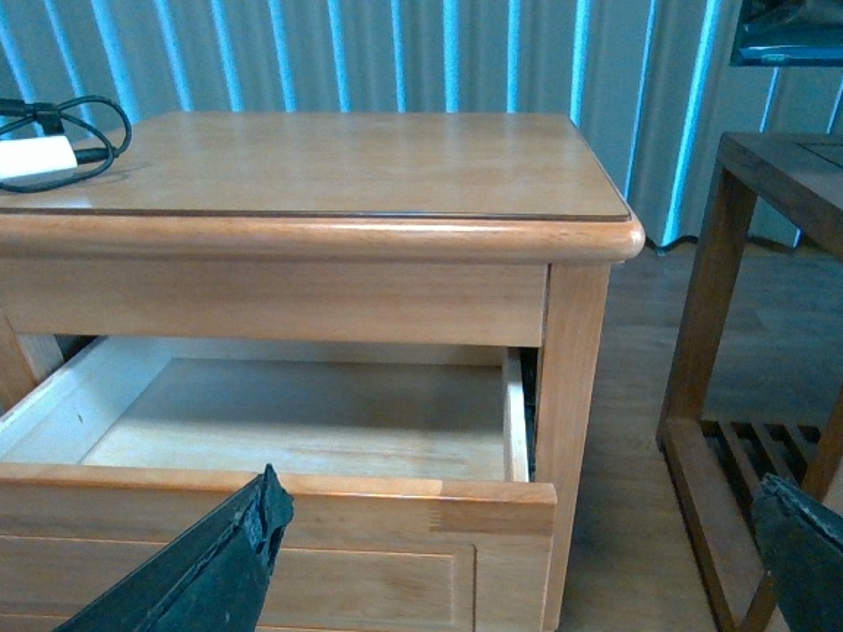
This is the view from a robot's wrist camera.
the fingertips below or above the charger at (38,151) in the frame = below
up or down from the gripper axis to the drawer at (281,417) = down
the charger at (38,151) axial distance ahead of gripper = 0.319 m
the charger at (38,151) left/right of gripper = left
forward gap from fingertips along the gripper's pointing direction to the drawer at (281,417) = 0.333 m
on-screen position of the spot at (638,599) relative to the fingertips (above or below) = below
